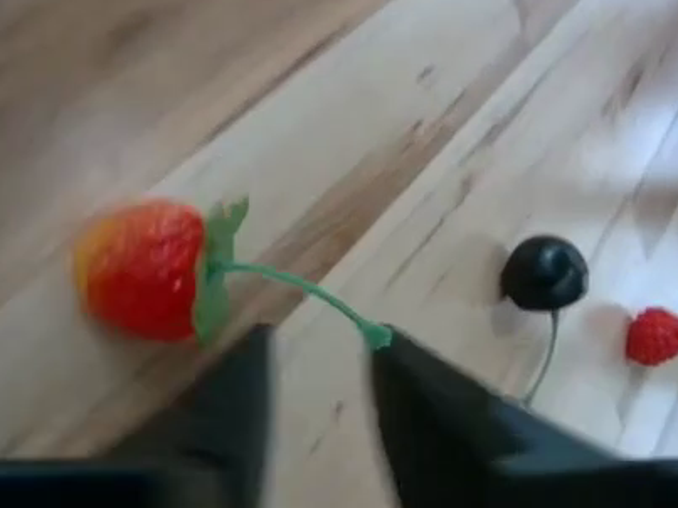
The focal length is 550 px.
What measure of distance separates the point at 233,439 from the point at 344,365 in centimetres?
8.3

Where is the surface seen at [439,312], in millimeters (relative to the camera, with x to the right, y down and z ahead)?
(30, 18, 170)

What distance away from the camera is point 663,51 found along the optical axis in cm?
28.8

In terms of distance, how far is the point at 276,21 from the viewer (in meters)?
0.123

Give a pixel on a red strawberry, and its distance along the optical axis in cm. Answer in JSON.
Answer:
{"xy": [138, 269], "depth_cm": 8.7}

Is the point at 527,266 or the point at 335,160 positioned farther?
the point at 527,266

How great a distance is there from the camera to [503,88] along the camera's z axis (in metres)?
0.189

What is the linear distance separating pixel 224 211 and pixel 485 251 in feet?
0.330

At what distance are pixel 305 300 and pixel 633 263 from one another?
0.201 meters

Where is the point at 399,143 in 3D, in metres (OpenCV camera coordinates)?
(0.016, -0.030, 0.154)

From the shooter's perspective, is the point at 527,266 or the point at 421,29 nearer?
the point at 421,29

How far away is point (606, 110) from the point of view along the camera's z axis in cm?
24.5

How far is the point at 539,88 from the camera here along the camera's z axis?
0.673 feet

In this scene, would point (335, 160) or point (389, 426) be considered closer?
point (389, 426)

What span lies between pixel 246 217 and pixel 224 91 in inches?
1.08

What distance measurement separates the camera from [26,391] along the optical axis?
89 millimetres

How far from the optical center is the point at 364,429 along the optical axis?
0.148 meters

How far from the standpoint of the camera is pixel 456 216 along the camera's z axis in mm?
173
